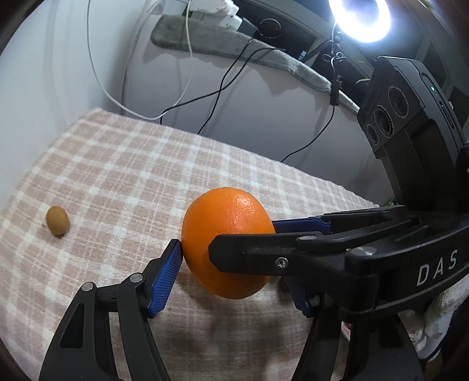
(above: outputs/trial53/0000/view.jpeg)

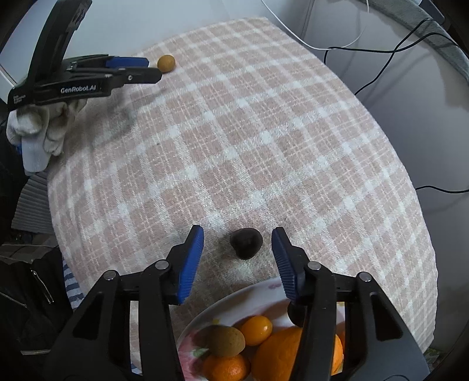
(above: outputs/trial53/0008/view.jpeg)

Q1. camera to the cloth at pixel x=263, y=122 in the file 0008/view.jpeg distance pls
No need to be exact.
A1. It's 174 mm away.

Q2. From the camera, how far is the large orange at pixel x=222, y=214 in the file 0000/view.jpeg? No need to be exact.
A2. Close to 101 mm.

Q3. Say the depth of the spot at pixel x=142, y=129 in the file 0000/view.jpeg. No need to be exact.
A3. I'd estimate 241 mm.

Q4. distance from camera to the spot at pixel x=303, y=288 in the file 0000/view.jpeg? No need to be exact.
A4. Somewhere near 68 mm.

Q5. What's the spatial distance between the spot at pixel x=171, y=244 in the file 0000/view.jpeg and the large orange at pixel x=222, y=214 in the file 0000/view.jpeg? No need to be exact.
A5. It's about 39 mm.

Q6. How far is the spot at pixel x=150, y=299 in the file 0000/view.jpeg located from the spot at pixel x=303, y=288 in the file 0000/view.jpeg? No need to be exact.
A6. It's about 69 mm.

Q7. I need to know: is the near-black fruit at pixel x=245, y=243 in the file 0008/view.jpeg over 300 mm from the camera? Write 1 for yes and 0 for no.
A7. 0

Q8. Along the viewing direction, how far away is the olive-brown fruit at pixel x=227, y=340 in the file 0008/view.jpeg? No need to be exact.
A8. 87 mm.

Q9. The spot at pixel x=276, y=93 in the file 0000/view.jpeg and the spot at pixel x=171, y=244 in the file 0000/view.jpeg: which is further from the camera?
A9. The spot at pixel x=276, y=93 in the file 0000/view.jpeg is further away.

